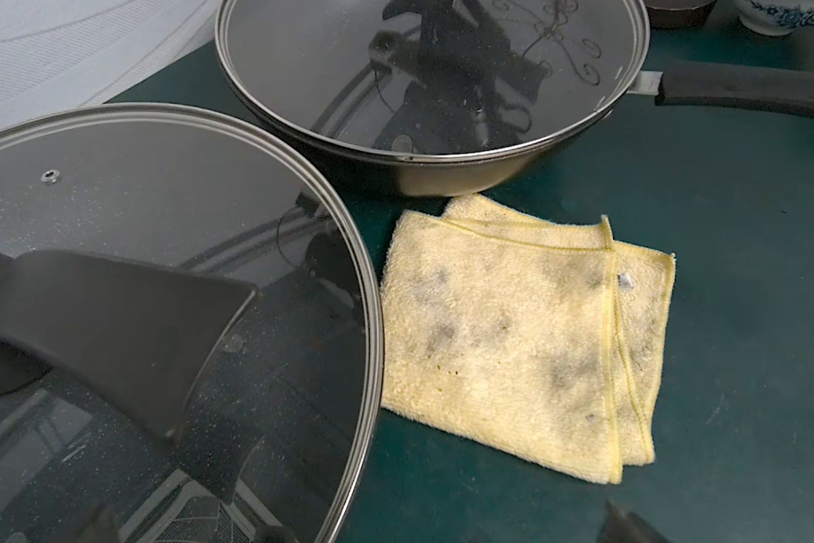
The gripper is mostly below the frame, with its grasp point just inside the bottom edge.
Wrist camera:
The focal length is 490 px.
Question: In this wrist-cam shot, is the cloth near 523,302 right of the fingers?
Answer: yes

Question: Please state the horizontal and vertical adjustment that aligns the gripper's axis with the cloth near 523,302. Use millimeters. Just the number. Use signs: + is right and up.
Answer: (103, -72)

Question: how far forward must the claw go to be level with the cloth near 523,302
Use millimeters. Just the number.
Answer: 202

